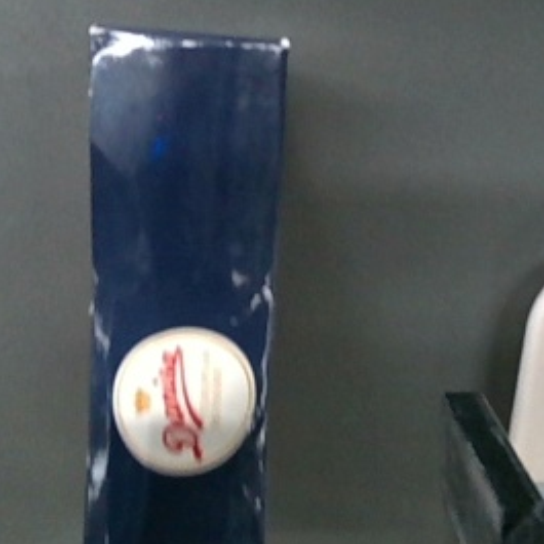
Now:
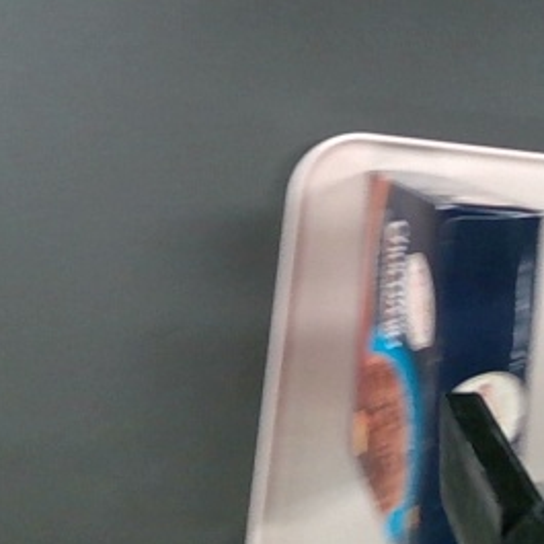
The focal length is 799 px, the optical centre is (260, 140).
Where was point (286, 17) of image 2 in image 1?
[487, 96]
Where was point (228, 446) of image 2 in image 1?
out of view
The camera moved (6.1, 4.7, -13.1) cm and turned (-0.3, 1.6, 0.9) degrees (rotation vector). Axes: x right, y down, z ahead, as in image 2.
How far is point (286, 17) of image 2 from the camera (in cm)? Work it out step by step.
Match in image 1: (487, 96)
Lens distortion: small
Without the rotation = (487, 96) rotated by (0.3, -1.6, -0.9) degrees = (462, 89)
Disparity in x = 462 − 286 = 176 px
Pixels from centre = 462 − 260 = 202 px
Depth = (focal length × move right − pixels from centre × move ahead) ÷ disparity = (799 × 6.1 − 202 × (-13.1)) ÷ 176 = (4873.9 − (-2646.2)) ÷ 176 = 7520.1 ÷ 176 = 42.7 cm
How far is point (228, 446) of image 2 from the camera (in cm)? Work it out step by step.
Match in image 1: out of view, so can't triangulate
Estimated depth ≈ 42.6 cm
